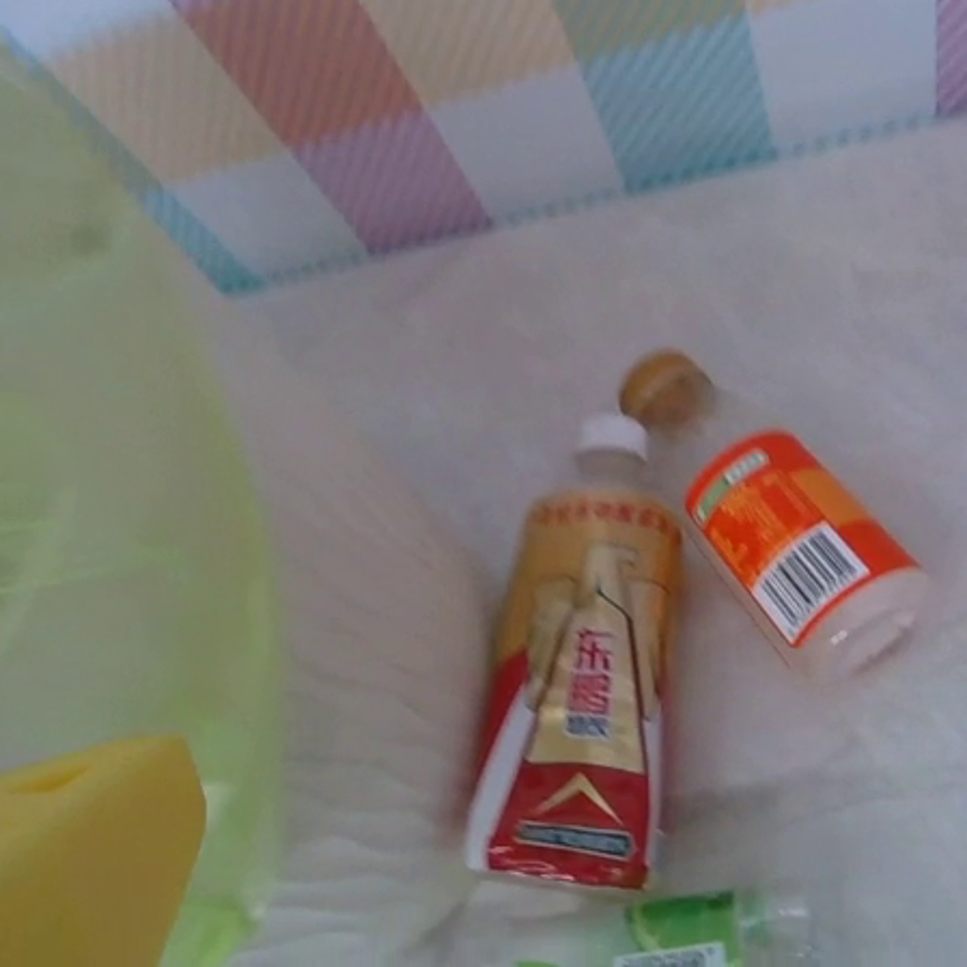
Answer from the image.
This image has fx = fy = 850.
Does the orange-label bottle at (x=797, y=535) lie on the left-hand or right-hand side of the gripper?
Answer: Right.
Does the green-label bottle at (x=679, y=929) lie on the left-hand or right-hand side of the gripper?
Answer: Right.
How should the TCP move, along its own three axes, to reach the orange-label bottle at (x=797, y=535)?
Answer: 6.5 cm right, then 8.3 cm down, then 18.4 cm forward.
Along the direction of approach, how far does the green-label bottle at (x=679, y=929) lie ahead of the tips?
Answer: 9.7 cm.
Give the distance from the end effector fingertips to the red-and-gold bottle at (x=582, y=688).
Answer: 20.4 cm.
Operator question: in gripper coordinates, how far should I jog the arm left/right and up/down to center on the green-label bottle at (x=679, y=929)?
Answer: 2.1 cm right, then 16.9 cm down.
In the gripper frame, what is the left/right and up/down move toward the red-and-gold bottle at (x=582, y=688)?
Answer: 1.0 cm left, then 12.9 cm down.
